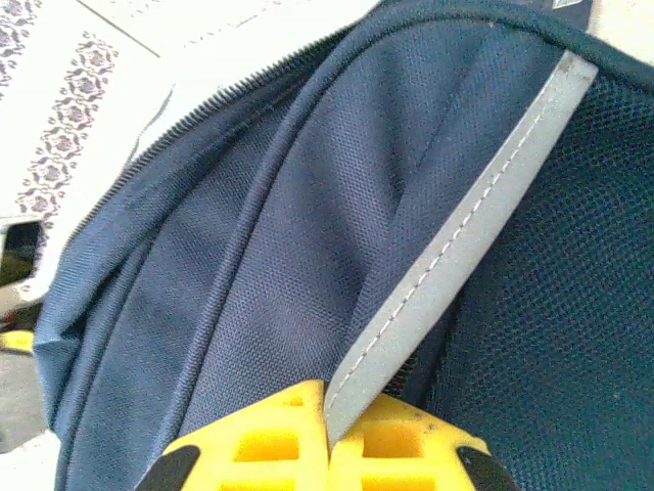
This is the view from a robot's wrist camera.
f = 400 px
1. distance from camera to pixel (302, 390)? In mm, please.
83 mm
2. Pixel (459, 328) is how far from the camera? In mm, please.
90 mm
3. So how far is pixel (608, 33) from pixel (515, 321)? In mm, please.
441 mm
